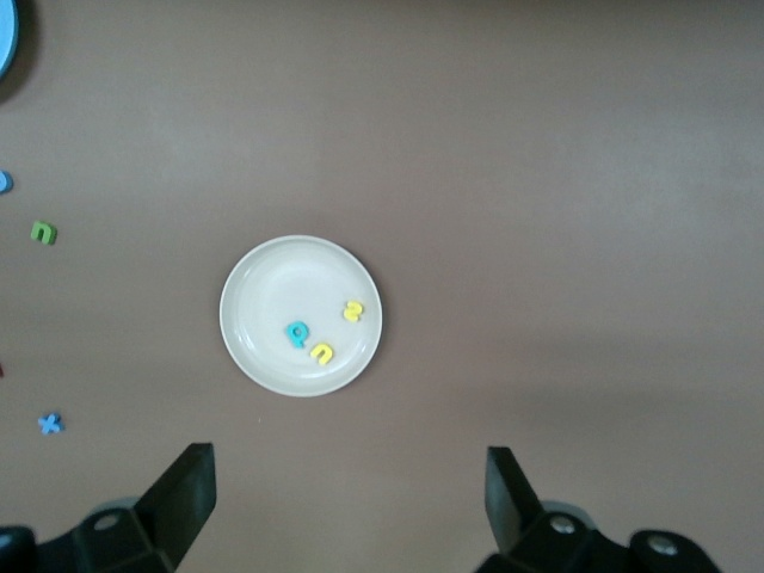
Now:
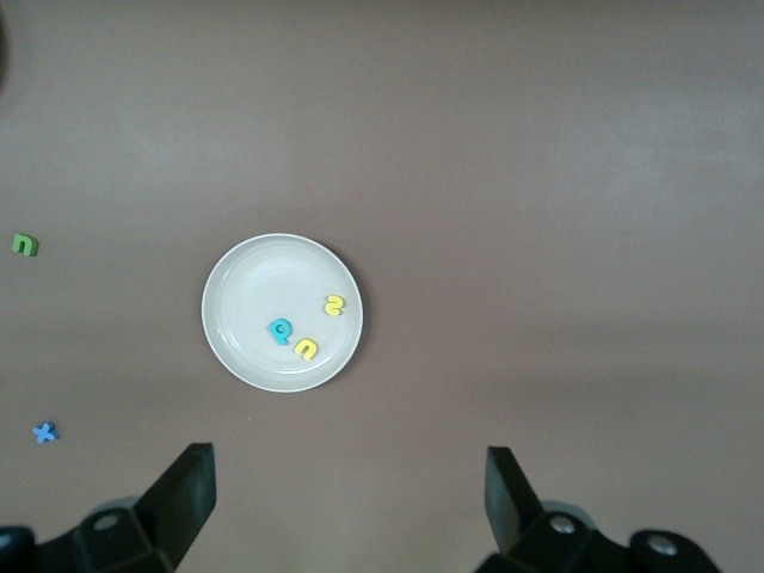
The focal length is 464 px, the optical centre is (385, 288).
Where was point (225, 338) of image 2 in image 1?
[240, 338]
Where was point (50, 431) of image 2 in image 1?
[56, 423]
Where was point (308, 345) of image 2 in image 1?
[324, 350]
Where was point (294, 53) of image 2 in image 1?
[328, 57]
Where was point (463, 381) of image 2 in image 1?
[477, 393]
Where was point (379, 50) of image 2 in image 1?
[413, 59]
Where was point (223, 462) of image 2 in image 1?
[230, 463]
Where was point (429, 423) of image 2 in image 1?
[440, 434]
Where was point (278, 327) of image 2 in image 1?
[295, 330]
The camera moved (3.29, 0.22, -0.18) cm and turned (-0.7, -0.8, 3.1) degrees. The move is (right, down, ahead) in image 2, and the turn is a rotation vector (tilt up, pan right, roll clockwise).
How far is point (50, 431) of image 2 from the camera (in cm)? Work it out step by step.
In image 1: (56, 423)
Lens distortion: small
Without the rotation = (56, 423) rotated by (0.7, 0.8, -3.1) degrees = (74, 433)
Shift in x = 74 - 50 = 24 px
Pixels from centre = 74 - 385 = -311 px
Depth = (focal length * move right - pixels from centre * move ahead) / shift = (464 * 3.29 - (-311) * (-0.18)) / 24 = (1526.56 - 55.98) / 24 = 1470.58 / 24 = 61.3 cm
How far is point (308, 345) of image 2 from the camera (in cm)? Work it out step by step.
In image 1: (324, 350)
Lens distortion: small
Without the rotation = (324, 350) rotated by (0.7, 0.8, -3.1) degrees = (334, 347)
Shift in x = 334 - 308 = 26 px
Pixels from centre = 334 - 385 = -51 px
Depth = (focal length * move right - pixels from centre * move ahead) / shift = (464 * 3.29 - (-51) * (-0.18)) / 26 = (1526.56 - 9.18) / 26 = 1517.38 / 26 = 58.4 cm
